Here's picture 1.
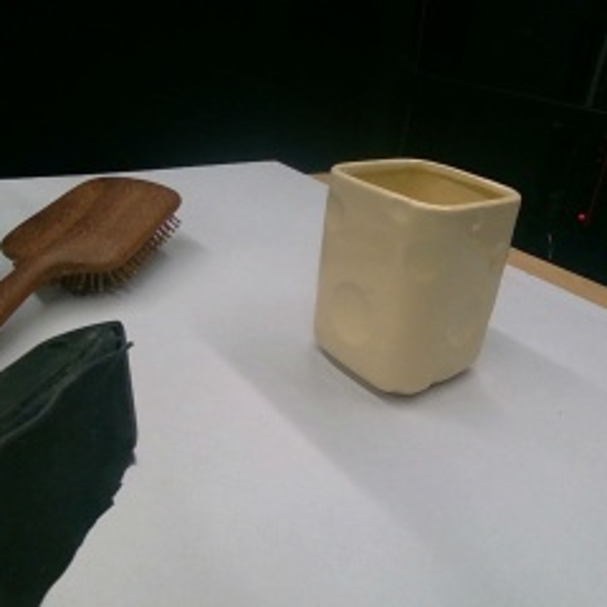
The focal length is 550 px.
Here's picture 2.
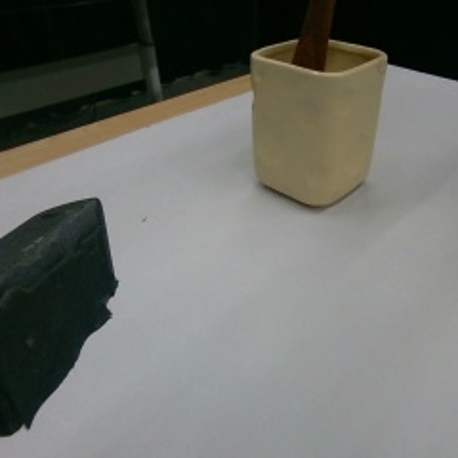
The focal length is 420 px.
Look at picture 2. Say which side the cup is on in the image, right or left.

right

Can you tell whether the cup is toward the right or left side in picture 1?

right

